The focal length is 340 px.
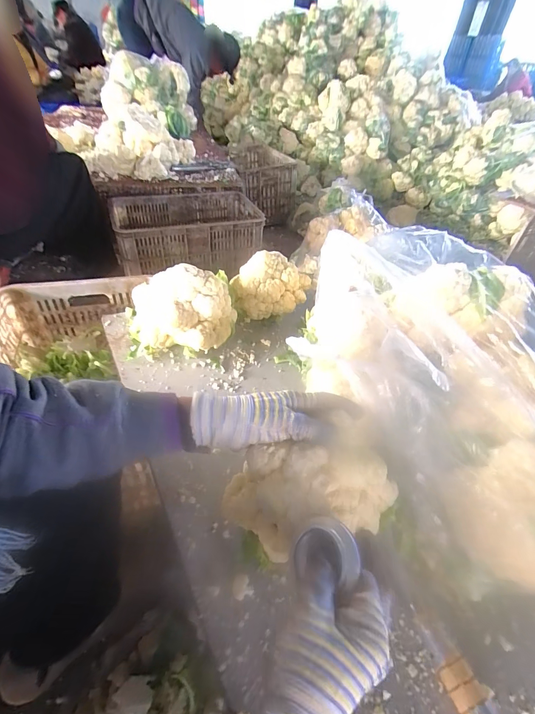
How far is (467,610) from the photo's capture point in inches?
12.79

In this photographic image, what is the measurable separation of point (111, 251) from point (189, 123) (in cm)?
93.6

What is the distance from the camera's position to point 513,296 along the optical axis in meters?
0.46

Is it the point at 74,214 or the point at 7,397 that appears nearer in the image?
the point at 7,397

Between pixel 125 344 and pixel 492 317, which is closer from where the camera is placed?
pixel 492 317

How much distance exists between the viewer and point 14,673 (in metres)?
0.46

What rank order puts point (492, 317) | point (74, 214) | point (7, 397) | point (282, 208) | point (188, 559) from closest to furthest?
point (7, 397) < point (188, 559) < point (492, 317) < point (74, 214) < point (282, 208)

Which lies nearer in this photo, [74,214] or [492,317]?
[492,317]

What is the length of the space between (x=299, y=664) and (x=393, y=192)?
2.84 metres

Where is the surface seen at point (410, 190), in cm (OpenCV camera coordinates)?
(104.5, -120.9, 246.3)

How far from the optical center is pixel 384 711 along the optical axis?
0.893 feet

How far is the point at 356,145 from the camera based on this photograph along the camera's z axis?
2.47m

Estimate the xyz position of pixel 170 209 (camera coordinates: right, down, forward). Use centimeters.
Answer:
(-39.8, -60.2, 139.4)

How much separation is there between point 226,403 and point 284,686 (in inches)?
8.18

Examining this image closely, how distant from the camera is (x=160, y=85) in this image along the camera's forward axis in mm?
1671

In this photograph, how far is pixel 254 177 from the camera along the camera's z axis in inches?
69.46

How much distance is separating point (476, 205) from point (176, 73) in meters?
1.95

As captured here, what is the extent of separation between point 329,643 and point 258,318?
0.52 m

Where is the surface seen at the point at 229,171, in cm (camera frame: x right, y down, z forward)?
(-14.6, -72.5, 132.9)

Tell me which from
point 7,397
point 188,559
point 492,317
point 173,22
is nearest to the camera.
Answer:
point 7,397

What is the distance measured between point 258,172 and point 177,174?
644mm

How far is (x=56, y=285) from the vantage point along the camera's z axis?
0.78 metres

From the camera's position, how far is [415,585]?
1.118ft
